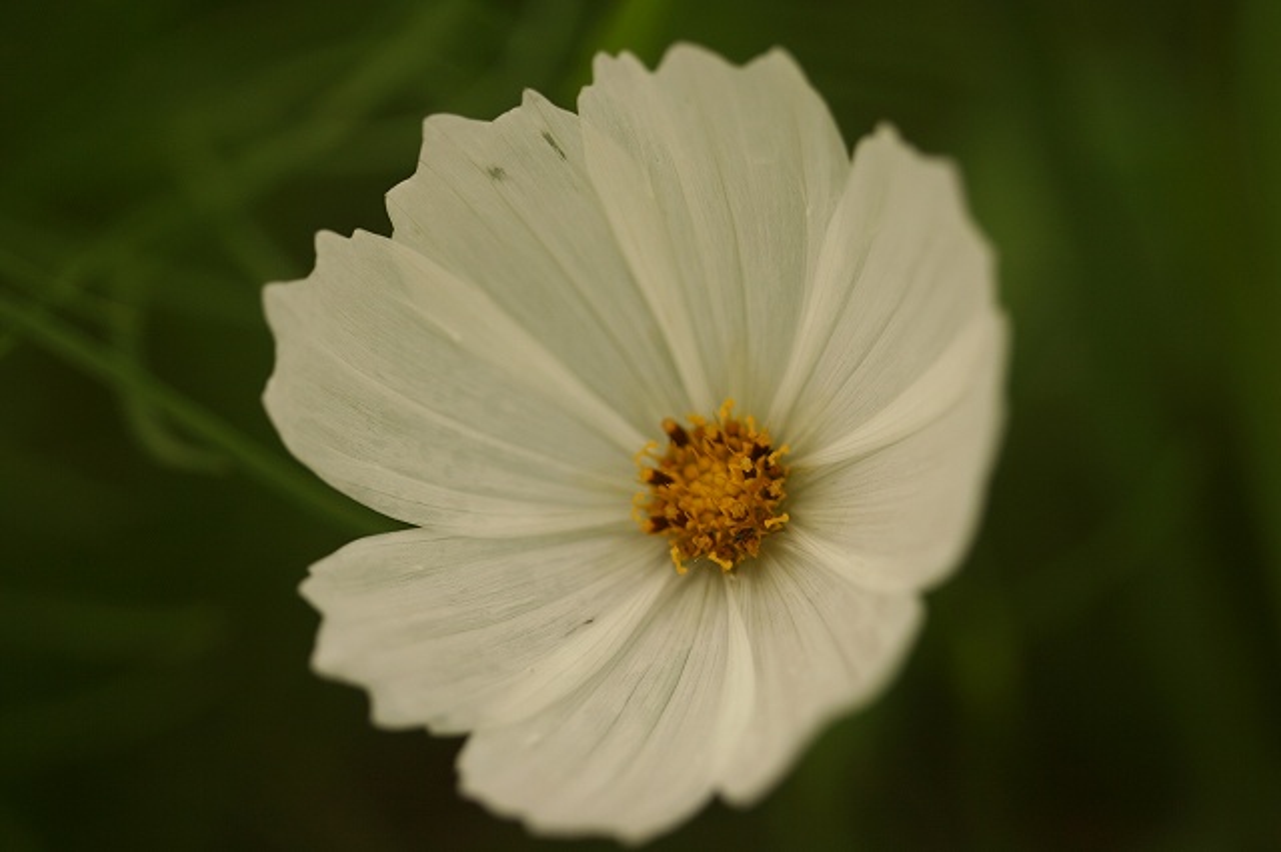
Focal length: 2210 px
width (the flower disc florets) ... 1.5 cm
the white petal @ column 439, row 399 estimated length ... 3.8 cm
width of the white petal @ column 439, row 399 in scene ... 2.1 cm
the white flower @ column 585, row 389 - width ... 6.8 cm
